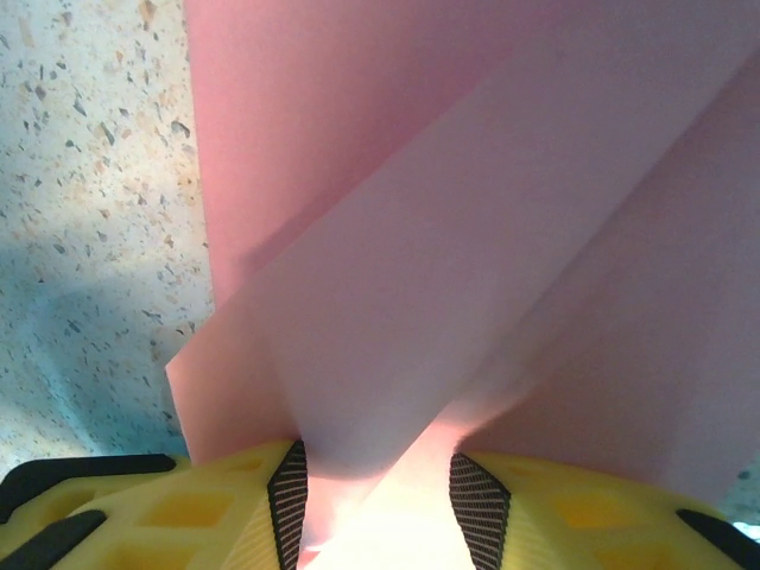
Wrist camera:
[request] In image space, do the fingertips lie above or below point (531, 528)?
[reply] The fingertips appear above point (531, 528) in the image.
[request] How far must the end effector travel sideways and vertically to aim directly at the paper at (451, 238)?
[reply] Just 0.9 centimetres to the right and 4.9 centimetres up.
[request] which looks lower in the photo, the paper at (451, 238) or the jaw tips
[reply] In the photo, the jaw tips appear lower than the paper at (451, 238).
